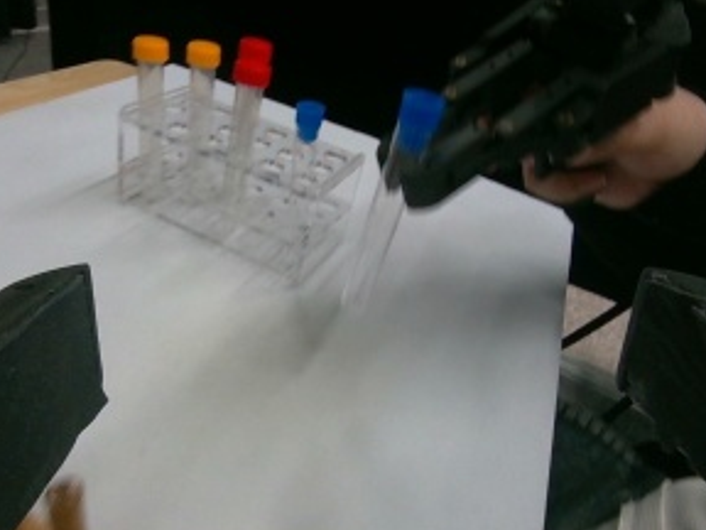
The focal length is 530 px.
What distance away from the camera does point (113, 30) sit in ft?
4.517

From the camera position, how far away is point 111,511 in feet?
0.690

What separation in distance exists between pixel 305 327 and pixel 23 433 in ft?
0.870

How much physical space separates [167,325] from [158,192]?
0.121 meters

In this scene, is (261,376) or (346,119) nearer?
(261,376)

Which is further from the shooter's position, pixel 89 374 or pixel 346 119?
pixel 346 119

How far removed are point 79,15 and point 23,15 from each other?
126.9cm

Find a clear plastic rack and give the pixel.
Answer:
[243,197]

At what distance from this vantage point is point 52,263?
0.317 meters

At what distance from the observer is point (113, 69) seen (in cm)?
64.0

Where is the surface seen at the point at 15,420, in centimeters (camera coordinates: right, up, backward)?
(-4.2, -2.0, -6.3)

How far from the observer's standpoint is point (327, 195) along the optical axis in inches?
14.09

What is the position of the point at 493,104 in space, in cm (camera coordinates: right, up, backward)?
(6.8, 7.8, -26.4)

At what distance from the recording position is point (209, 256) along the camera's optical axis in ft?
1.187

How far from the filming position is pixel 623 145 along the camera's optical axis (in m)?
0.255

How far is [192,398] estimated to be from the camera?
0.265 meters

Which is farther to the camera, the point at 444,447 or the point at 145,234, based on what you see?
the point at 145,234

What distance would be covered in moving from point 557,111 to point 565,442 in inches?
9.40
